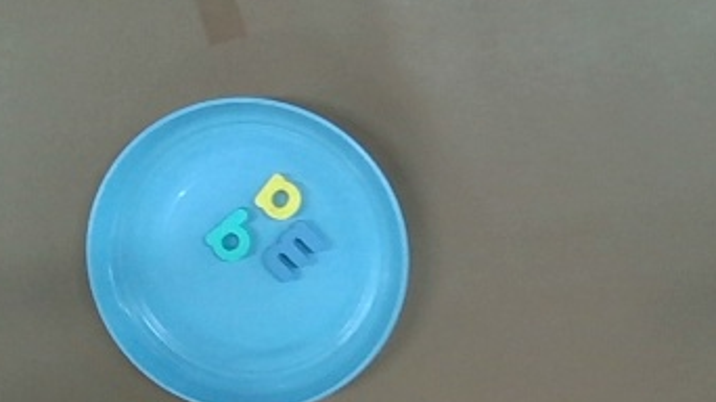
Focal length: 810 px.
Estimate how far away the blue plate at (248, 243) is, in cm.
49.8
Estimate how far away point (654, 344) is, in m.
0.532
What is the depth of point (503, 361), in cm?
53.6
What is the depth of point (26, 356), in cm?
54.0
